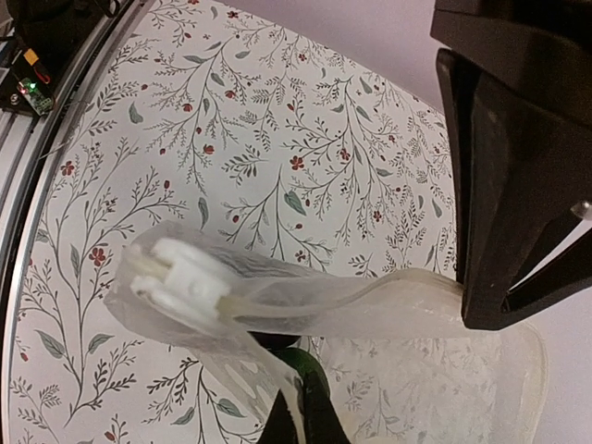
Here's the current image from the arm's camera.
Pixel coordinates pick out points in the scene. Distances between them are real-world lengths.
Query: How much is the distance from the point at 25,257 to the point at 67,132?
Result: About 13.0 centimetres
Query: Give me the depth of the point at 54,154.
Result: About 24.3 centimetres
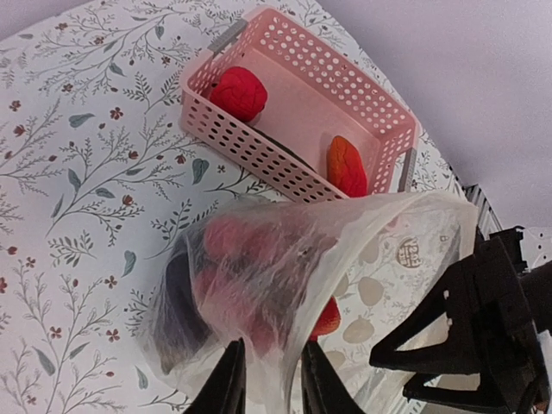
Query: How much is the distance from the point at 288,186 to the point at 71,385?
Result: About 32.7 centimetres
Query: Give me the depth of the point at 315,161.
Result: About 39.8 centimetres
